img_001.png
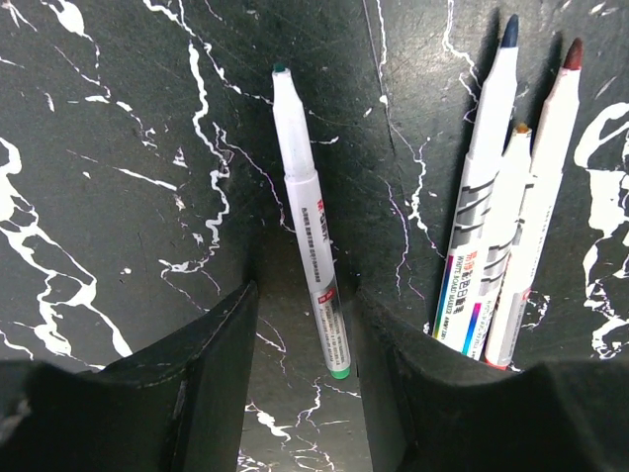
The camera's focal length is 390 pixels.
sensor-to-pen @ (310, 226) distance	120 millimeters.
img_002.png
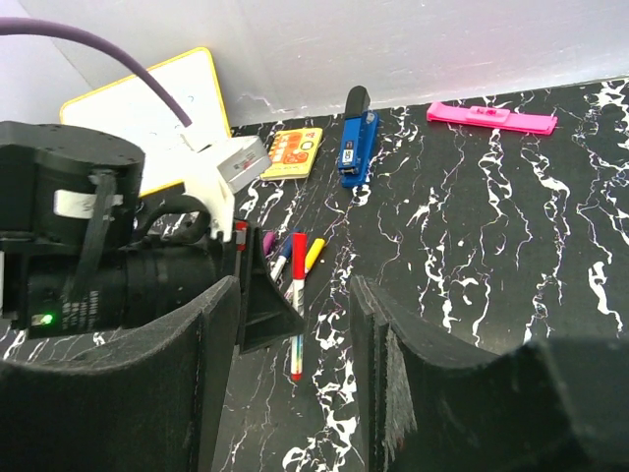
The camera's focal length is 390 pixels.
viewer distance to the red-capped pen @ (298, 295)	341 millimeters.
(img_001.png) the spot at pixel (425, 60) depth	100 millimeters.
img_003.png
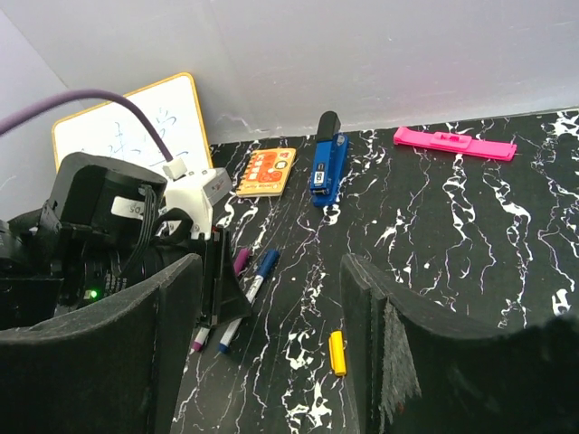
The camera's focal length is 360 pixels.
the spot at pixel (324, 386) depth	344 millimeters.
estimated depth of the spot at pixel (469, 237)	397 millimeters.
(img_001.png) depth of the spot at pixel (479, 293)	141 millimeters.
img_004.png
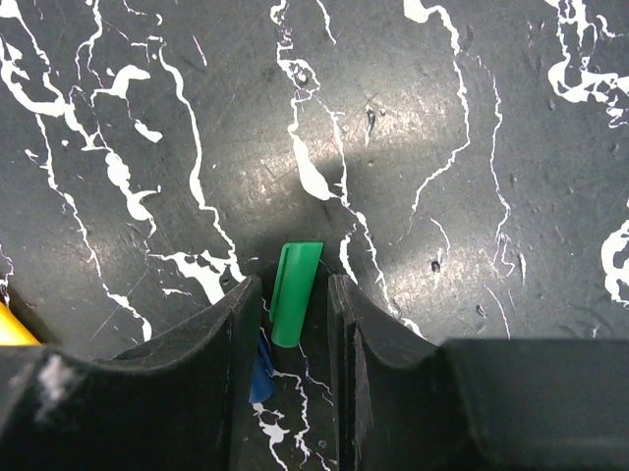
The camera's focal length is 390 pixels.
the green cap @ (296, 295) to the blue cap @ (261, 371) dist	34 millimeters.
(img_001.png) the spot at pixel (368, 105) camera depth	107 millimeters.
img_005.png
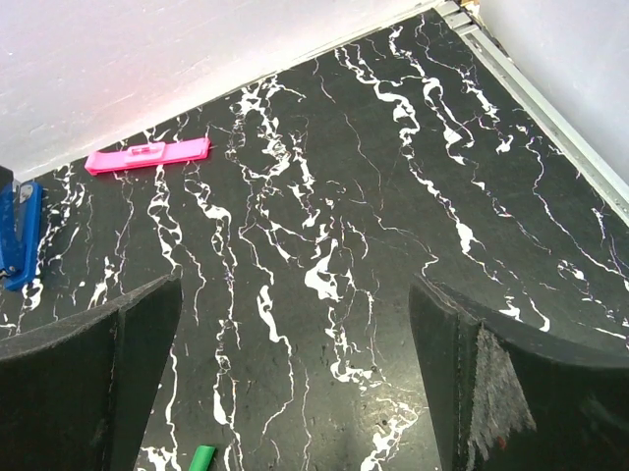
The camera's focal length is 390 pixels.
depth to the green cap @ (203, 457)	278 millimeters.
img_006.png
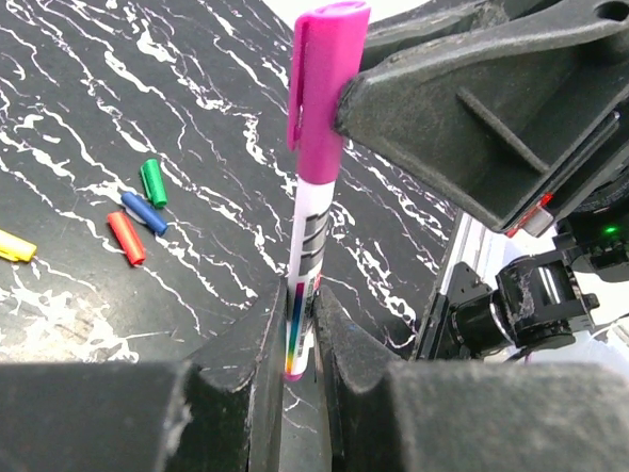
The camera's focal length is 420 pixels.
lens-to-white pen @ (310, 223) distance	122 millimeters.
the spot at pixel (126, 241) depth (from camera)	309 millimeters.
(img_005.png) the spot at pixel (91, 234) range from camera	428 millimeters.
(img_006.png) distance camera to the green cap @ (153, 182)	346 millimeters.
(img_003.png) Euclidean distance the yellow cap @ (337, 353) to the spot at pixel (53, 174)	687 millimeters.
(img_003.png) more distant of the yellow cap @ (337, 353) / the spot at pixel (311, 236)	The spot at pixel (311, 236).
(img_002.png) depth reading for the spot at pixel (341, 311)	408 millimeters.
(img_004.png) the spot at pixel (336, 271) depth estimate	152 millimeters.
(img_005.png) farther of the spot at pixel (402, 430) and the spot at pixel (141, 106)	The spot at pixel (141, 106).
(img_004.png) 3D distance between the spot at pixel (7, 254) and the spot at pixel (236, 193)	98 millimeters.
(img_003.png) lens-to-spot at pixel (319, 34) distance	518 millimeters.
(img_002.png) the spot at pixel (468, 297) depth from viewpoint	371 millimeters.
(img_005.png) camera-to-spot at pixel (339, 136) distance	405 millimeters.
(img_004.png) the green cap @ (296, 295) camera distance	146 millimeters.
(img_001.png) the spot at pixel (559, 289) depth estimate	155 millimeters.
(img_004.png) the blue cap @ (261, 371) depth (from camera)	151 millimeters.
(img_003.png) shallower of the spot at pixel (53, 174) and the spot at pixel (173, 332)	The spot at pixel (173, 332).
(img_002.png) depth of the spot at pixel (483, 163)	465 millimeters.
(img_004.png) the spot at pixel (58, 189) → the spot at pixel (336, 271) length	114 millimeters.
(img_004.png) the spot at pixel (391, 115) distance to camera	144 millimeters.
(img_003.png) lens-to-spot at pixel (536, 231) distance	375 millimeters.
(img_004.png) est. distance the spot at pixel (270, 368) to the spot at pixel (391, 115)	109 millimeters.
